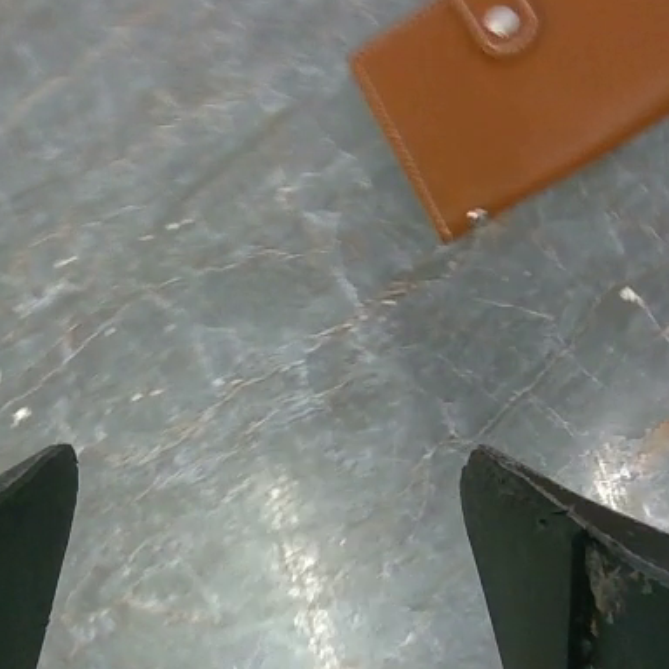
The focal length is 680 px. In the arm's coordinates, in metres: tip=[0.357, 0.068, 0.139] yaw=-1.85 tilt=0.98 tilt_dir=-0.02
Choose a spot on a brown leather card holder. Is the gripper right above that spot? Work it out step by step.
Brown leather card holder: pixel (535, 65)
Where the gripper would land: (384, 439)
Error right in the picture: about 0.060 m
Error up in the picture: about 0.129 m
Picture right, in the arm's axes = (cos(yaw), sin(yaw)) = (cos(-1.85), sin(-1.85)) = (-0.276, -0.961)
Picture up, in the arm's axes = (-sin(yaw), cos(yaw)) = (0.961, -0.276)
Move = error right * picture right + error up * picture up = 0.060 * (-0.276, -0.961) + 0.129 * (0.961, -0.276) = (0.107, -0.093) m
Target = tip + move = (0.357, 0.068) + (0.107, -0.093) = (0.464, -0.025) m
Length of the move = sqrt(0.107^2 + (-0.093)^2) = 0.142 m
Lined up (within 0.02 m)? 0.142 >= 0.02, so no
